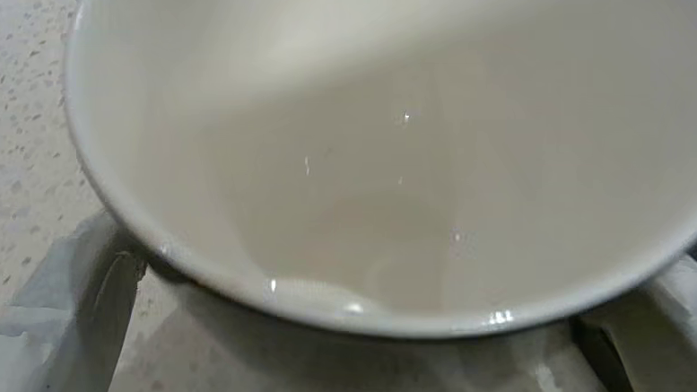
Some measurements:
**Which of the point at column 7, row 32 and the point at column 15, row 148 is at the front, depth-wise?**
The point at column 15, row 148, by the look of it.

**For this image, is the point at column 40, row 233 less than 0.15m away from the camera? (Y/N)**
N.

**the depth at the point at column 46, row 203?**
About 0.194m.

